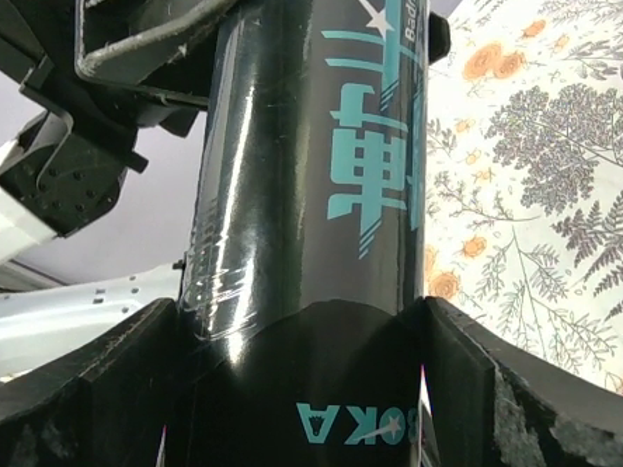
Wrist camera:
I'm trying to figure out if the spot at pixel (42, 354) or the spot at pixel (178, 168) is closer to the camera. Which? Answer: spot at pixel (42, 354)
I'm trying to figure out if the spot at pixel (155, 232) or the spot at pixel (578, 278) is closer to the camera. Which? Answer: spot at pixel (578, 278)
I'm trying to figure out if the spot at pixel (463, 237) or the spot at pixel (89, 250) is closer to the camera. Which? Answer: spot at pixel (463, 237)
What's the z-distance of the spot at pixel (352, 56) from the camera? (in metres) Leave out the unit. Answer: 0.142
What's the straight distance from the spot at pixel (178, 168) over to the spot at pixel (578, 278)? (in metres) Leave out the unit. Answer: 0.509
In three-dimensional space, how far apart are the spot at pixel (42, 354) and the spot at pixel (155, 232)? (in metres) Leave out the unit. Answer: 0.339
